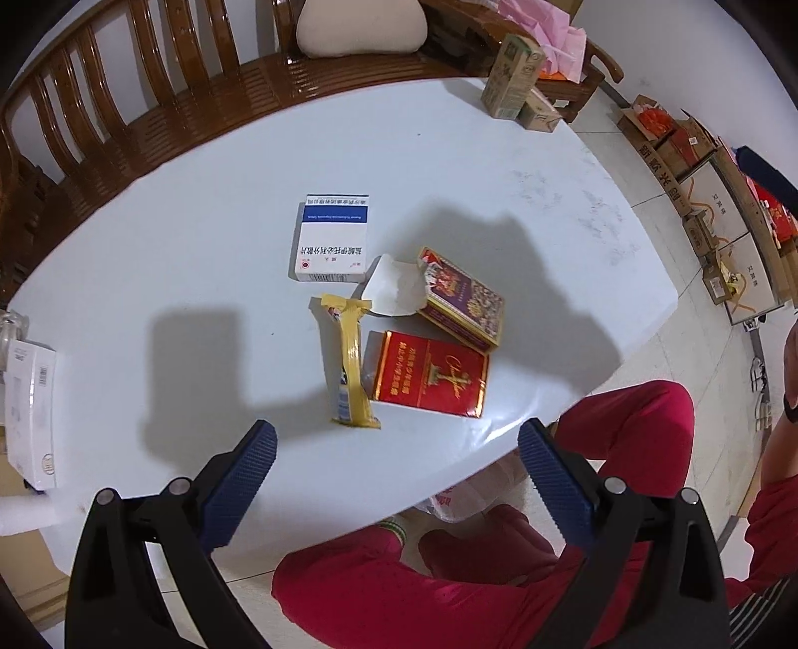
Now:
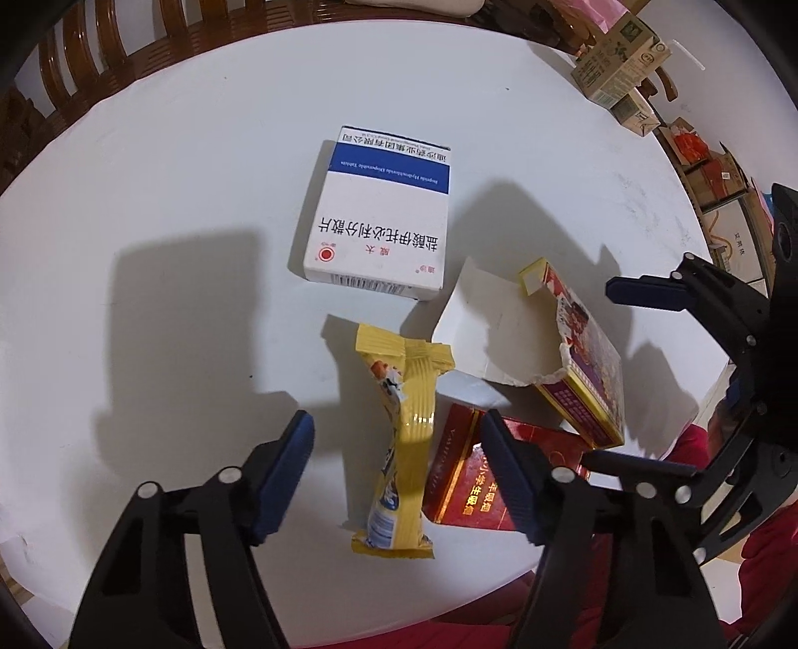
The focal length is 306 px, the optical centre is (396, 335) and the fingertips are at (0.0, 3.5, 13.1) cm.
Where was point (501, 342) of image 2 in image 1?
[404, 296]
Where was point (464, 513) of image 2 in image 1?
[392, 393]
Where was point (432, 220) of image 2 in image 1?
[357, 239]
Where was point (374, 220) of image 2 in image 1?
[327, 244]
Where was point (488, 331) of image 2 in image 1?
[397, 291]
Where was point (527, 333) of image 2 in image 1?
[419, 288]
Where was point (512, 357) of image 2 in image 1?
[410, 301]
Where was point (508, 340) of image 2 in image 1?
[408, 294]
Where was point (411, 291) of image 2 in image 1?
[350, 277]
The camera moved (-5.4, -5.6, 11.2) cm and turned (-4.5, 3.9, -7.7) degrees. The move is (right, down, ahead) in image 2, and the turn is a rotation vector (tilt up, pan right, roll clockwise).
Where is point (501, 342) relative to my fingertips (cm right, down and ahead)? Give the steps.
In image 1: (404, 296)
Lens distortion: small
Corrected for the turn = (404, 296) rotated by (4.5, -3.9, 7.7) degrees = (390, 271)
Parallax in x = 390 − 501 = -111 px
Pixels from centre = 390 − 396 = -6 px
Depth = (focal length × move right − pixels from centre × move ahead) / parallax = (306 × (-5.4) − (-6) × 11.2) / (-111) = (-1652.4 − (-67.2)) / (-111) = -1585.2 / (-111) = 14.3 cm
Right of the camera ≈ 5.1 cm
Down from the camera ≈ 0.3 cm
Offset = (right, down, depth) − fingertips = (5.1, 0.3, 14.3) − (0.0, 3.5, 13.1) = (5.1, -3.2, 1.2) cm
If I closed now, would that point be between the fingertips? no
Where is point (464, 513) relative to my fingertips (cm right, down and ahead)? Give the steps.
In image 1: (392, 393)
Lens distortion: too large to triangulate
Depth ≈ 11.8 cm
Right of the camera ≈ 3.0 cm
Down from the camera ≈ 8.0 cm
Offset = (right, down, depth) − fingertips = (3.0, 8.0, 11.8) − (0.0, 3.5, 13.1) = (3.0, 4.5, -1.3) cm
If I closed now, would that point be between the fingertips? no
